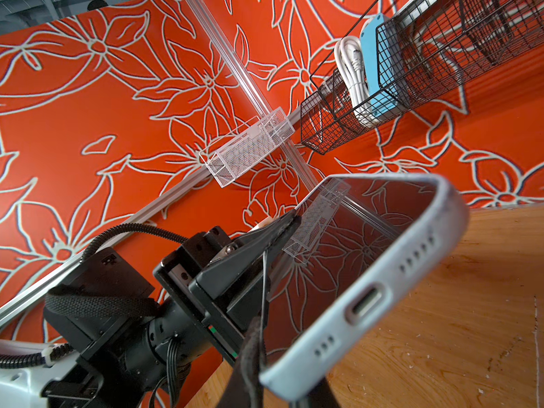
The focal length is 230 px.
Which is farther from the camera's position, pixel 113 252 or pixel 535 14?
pixel 535 14

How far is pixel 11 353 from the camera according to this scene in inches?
8.86

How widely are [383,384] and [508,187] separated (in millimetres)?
424

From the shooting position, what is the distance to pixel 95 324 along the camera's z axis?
191 millimetres

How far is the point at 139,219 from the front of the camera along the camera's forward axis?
0.62m

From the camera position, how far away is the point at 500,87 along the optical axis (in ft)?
1.21

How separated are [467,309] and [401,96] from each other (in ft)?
1.04

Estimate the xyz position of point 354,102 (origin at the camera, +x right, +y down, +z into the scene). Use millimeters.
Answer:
(157, -181, 427)

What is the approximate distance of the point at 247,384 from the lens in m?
0.06

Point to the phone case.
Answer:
(400,275)

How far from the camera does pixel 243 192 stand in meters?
0.77

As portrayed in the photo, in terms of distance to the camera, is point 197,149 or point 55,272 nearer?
point 55,272

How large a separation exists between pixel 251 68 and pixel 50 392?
0.82 metres

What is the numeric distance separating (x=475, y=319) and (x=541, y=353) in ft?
0.23

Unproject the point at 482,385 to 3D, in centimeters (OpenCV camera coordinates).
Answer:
(24.5, 19.7, 26.5)

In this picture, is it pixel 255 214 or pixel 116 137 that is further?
pixel 255 214

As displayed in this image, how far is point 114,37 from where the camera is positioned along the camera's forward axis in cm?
65.4

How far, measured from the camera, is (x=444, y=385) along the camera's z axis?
287 mm
